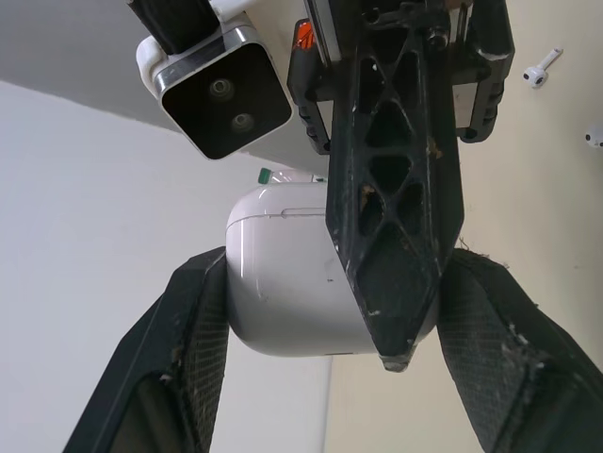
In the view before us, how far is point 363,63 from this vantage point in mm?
77

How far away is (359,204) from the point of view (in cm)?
7.2

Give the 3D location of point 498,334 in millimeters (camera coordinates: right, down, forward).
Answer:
(35, 19, 65)

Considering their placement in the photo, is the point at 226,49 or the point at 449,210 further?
the point at 226,49

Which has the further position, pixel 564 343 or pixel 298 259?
pixel 298 259

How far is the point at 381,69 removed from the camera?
2.97 inches

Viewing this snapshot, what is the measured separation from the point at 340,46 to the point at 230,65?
5.8 centimetres

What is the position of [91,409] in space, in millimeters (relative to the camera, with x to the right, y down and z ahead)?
(-33, 28, 57)

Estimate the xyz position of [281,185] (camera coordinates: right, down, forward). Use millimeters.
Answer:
(-5, -10, 92)

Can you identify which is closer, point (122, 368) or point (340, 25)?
point (122, 368)

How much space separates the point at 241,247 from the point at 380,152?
39mm

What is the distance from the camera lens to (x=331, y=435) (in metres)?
0.608

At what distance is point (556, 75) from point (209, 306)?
36.0cm

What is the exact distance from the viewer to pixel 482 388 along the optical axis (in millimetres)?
70

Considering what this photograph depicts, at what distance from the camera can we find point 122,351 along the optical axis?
62mm

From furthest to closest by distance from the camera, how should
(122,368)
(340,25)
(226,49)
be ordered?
(226,49), (340,25), (122,368)

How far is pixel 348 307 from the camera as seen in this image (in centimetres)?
8.3

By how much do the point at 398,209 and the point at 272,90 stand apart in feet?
0.314

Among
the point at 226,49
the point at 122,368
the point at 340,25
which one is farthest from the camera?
the point at 226,49

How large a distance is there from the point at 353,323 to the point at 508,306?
31mm

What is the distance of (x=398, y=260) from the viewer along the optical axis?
0.068 metres

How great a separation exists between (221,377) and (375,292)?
0.040 m

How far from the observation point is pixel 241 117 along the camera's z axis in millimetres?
151
